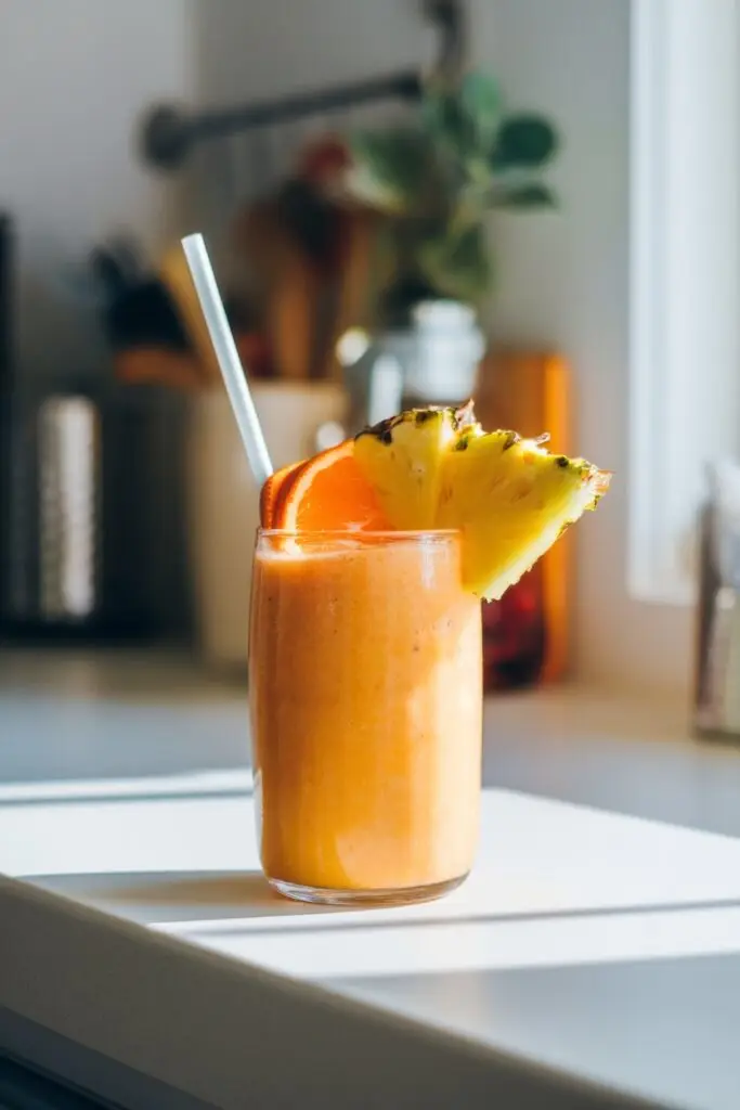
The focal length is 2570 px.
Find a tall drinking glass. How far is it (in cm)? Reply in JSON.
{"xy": [366, 713], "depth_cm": 87.6}
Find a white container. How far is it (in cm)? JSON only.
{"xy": [238, 502], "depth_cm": 157.5}
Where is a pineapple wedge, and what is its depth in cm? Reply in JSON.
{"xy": [476, 489], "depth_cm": 88.0}
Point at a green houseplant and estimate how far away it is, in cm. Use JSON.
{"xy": [448, 190], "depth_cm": 153.5}
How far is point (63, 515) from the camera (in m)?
1.725
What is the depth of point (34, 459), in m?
1.722
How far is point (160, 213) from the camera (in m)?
1.900
